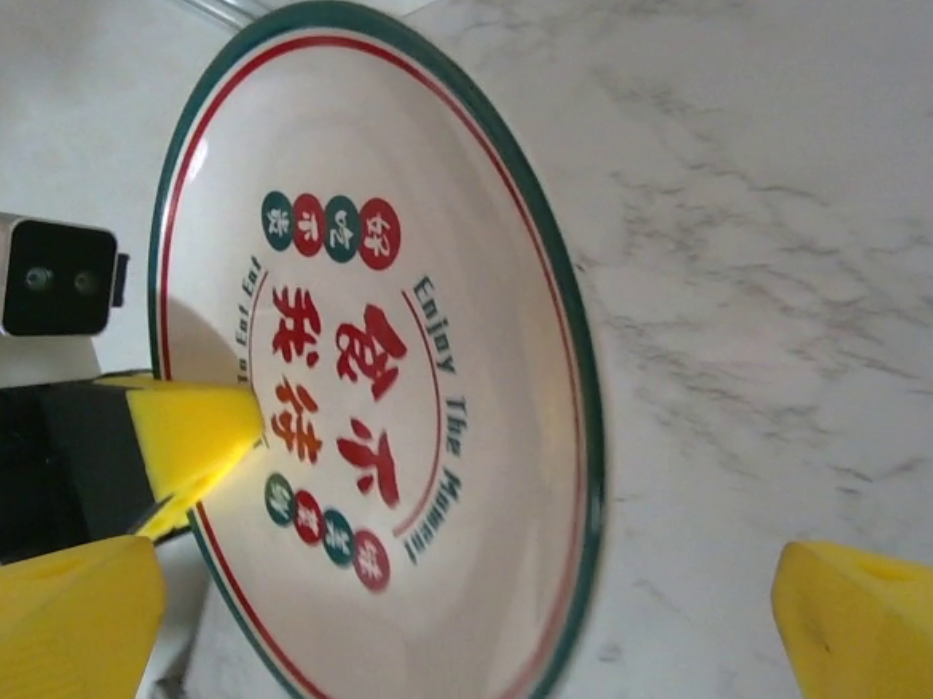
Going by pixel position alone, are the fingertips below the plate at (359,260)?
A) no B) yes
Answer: B
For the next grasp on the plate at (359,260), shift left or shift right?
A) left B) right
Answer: A
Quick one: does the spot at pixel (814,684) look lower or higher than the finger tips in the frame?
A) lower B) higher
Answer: A
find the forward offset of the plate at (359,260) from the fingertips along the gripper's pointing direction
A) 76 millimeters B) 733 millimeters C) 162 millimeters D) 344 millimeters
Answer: A
